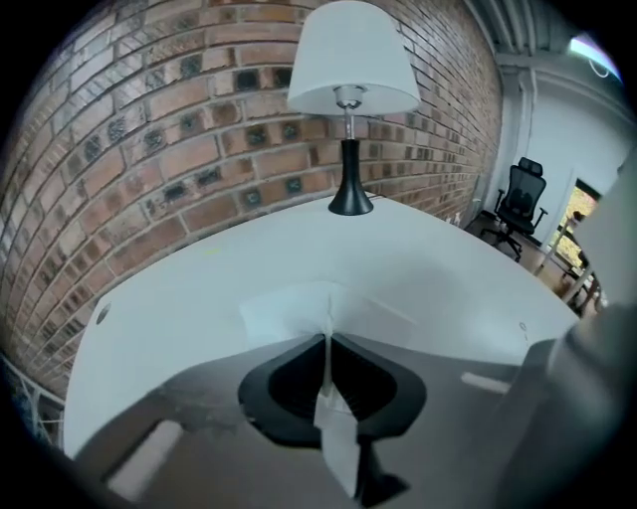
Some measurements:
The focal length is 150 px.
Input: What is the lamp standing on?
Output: A white tabletop
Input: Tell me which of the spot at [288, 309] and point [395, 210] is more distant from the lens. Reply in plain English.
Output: Between the spot at [288, 309] and point [395, 210], the one lying at greater depth is point [395, 210].
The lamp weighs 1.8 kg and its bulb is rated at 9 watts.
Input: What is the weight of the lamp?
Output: 1.8 kg
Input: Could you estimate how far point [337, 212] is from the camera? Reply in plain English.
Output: From the lens, point [337, 212] is about 29.1 cm away.
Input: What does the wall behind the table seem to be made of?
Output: It seems to be made of reddish-brown bricks.
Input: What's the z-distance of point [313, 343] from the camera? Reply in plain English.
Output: Point [313, 343] is at a depth of 9.5 cm.
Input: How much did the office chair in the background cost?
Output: The photo can't tell us what the chair cost.
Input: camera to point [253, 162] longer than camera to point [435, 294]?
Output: Yes.
